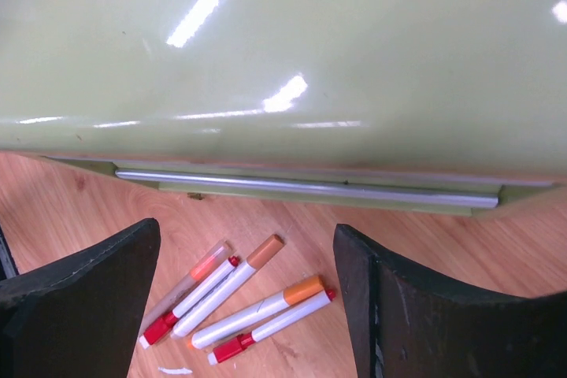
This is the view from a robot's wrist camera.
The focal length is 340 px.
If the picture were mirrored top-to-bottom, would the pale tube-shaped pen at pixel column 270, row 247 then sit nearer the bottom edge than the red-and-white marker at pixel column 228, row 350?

Yes.

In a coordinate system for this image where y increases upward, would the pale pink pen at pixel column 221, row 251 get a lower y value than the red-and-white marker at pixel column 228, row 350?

No.

